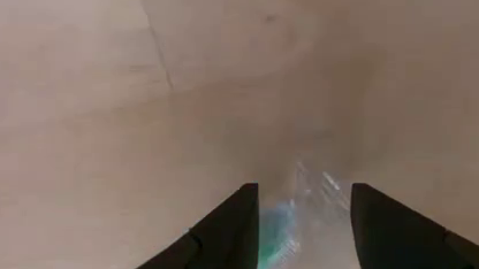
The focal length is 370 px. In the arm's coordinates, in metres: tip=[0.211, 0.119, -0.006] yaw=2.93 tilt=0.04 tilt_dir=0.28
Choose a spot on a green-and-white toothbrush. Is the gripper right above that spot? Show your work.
Green-and-white toothbrush: at (288, 223)
Spot straight below the gripper: (308, 181)
Offset right in the picture ≈ -0.007 m
Offset up in the picture ≈ -0.016 m
Picture right, in the arm's axes = (cos(yaw), sin(yaw)) = (cos(2.93), sin(2.93)) = (-0.978, 0.210)
Picture up, in the arm's axes = (-sin(yaw), cos(yaw)) = (-0.210, -0.978)
Move = offset right * picture right + offset up * picture up = -0.007 * (-0.978, 0.210) + (-0.016) * (-0.210, -0.978) = (0.010, 0.014) m
New position = tip + move = (0.211, 0.119) + (0.010, 0.014) = (0.221, 0.133) m
Length of the move = sqrt(0.010^2 + 0.014^2) = 0.017 m
Lined up (within 0.02 m)? 0.017 < 0.02, so yes
